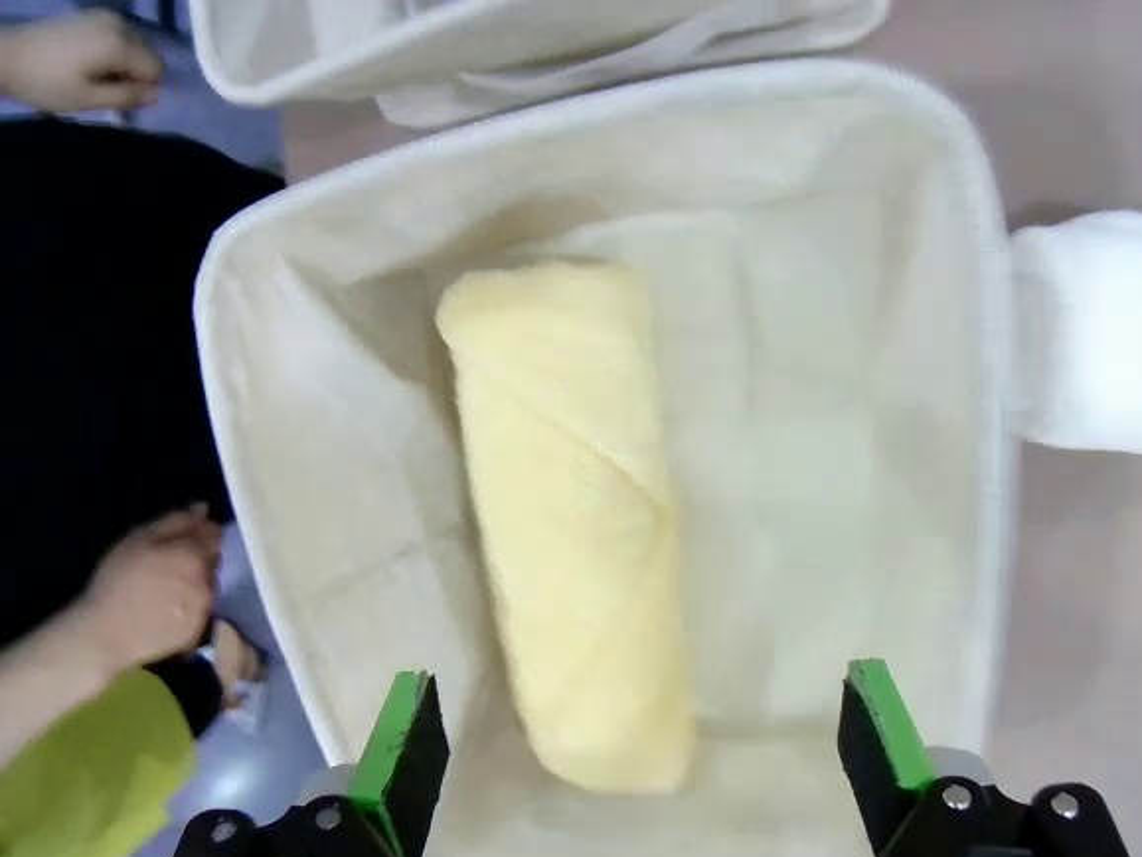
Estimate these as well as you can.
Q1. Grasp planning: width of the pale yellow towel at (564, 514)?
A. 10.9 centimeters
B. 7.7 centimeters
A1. B.

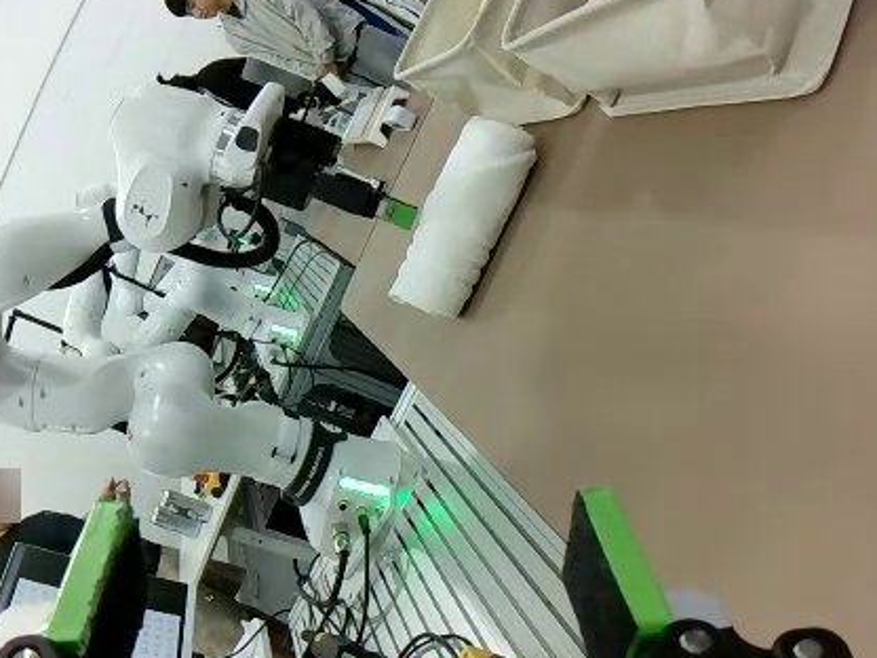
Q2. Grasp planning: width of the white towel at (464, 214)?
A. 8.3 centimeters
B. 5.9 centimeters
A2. A.

